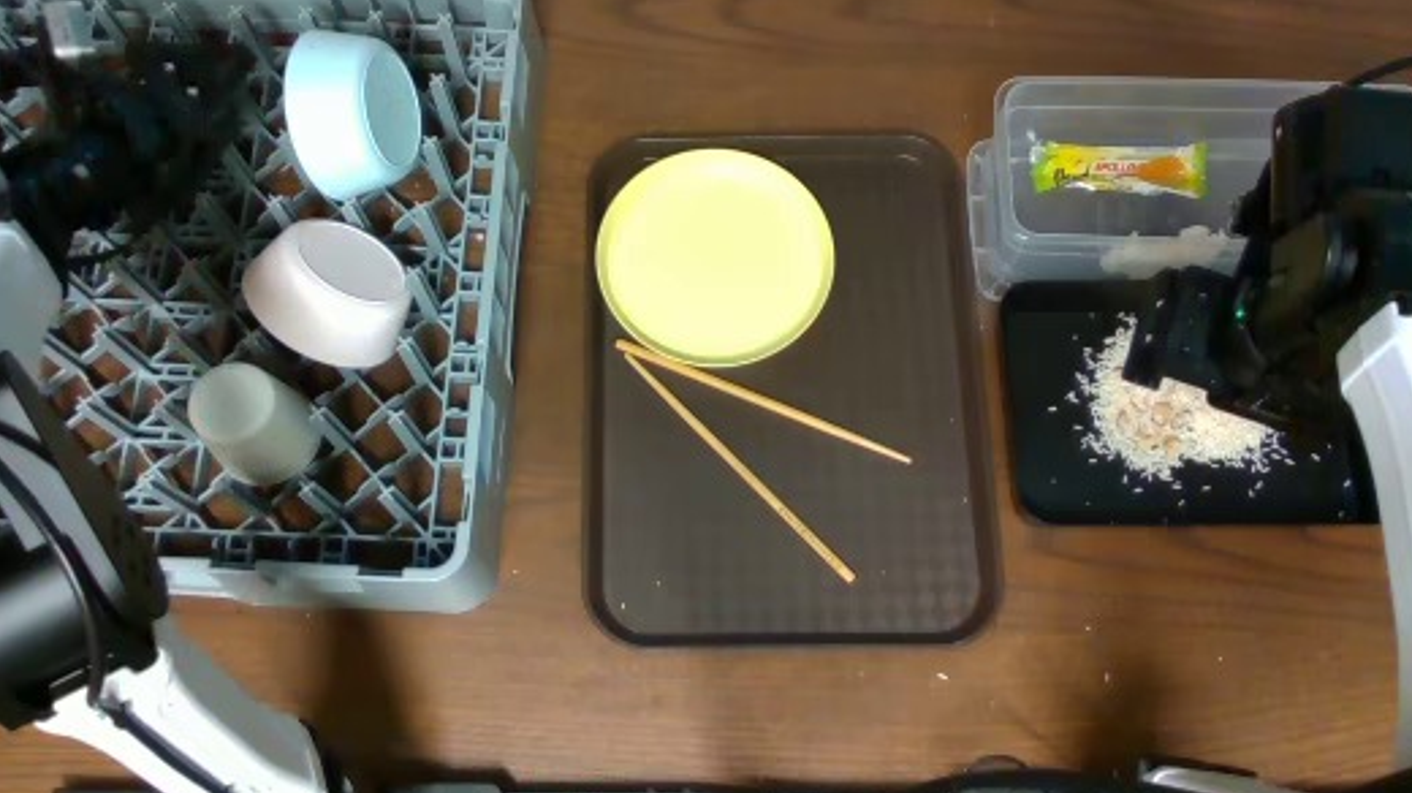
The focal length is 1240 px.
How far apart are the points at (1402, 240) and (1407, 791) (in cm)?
21.3
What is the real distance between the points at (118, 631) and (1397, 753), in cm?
48.6
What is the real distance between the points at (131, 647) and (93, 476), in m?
0.073
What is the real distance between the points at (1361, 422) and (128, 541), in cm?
51.3
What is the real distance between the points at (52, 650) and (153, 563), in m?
0.060
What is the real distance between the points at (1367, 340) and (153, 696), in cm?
53.2
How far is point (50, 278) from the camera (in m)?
0.655
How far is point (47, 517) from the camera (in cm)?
48.4
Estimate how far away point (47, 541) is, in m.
0.485
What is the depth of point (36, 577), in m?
0.487
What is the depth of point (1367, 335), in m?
0.495
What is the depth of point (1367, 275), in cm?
49.5
